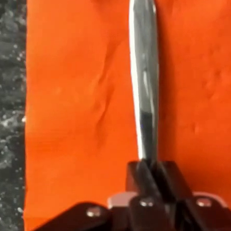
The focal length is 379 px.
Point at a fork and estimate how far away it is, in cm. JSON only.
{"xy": [145, 61], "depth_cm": 17.1}
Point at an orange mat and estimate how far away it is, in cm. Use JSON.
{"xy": [228, 91], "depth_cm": 17.4}
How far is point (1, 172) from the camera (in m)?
0.185
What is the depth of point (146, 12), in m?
0.170
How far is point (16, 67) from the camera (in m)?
0.180
